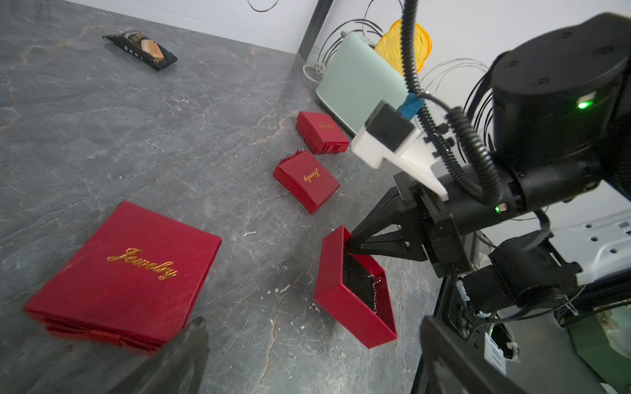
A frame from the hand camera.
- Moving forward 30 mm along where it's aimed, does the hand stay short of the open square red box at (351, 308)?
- Yes
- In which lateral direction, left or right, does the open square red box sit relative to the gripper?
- Right
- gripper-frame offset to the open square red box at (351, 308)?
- 34 mm to the right, 85 mm down and 74 mm forward
